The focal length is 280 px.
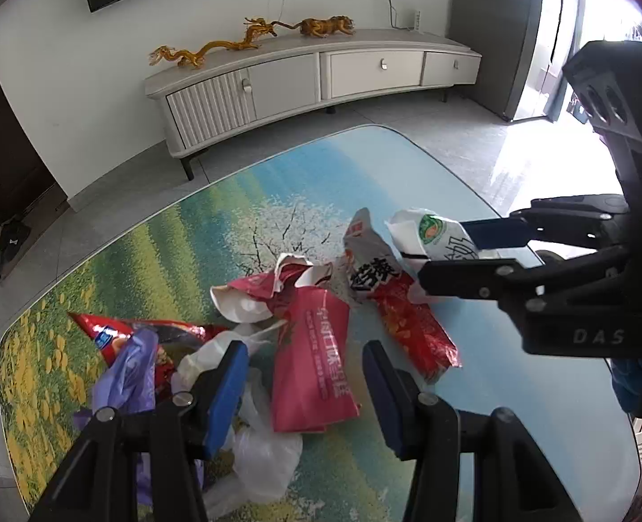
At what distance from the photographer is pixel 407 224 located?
136mm

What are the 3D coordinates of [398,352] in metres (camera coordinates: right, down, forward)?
(0.049, 0.056, 0.159)

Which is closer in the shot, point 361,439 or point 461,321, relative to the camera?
point 361,439

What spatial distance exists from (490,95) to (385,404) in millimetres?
2010

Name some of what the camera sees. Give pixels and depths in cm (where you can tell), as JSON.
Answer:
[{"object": "white TV cabinet", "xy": [310, 80], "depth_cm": 91.0}, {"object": "pink-red packet", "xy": [314, 358], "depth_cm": 12.5}, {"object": "purple bag", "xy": [127, 375], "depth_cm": 9.9}, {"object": "red foil wrapper", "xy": [404, 313], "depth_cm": 15.8}, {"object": "clear plastic bag", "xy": [261, 456]}]

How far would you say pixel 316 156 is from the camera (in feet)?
0.858

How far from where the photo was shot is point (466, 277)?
0.113 metres

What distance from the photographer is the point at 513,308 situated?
3.41 inches

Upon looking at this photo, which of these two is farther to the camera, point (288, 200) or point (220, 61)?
point (220, 61)

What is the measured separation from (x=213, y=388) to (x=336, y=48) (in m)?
1.168

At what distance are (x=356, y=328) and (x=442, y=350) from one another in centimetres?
5.6

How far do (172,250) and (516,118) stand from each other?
2.025 meters

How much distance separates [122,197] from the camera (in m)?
0.955

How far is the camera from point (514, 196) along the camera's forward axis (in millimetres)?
919

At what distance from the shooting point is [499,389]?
14.0 centimetres

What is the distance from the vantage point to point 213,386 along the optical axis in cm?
8.2

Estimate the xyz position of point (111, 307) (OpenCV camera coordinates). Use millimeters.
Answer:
(-172, 37, 176)

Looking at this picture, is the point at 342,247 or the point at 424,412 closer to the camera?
the point at 424,412
